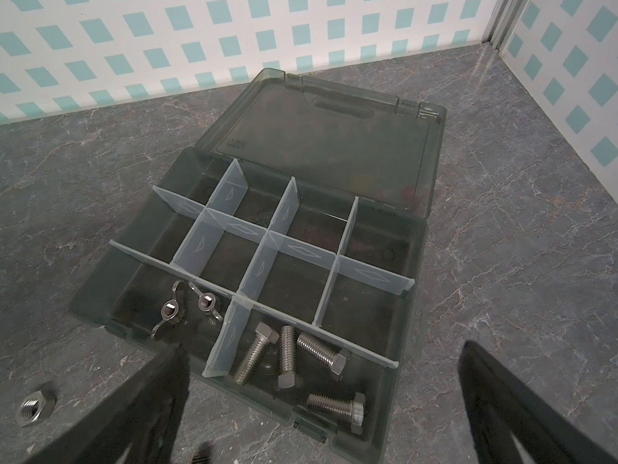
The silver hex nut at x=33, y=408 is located 336 millimeters from the end effector's fingertips.
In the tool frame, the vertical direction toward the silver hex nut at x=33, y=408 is down.
